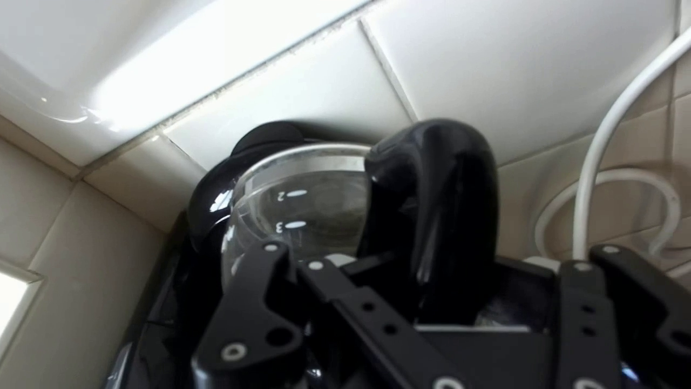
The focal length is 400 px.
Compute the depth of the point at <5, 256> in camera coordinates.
approximately 9.5 inches
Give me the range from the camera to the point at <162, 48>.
approximately 9.2 inches
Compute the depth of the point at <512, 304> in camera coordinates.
approximately 5.2 inches
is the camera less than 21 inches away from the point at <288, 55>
yes
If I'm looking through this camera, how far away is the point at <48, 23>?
approximately 8.8 inches
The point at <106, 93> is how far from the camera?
approximately 10.0 inches
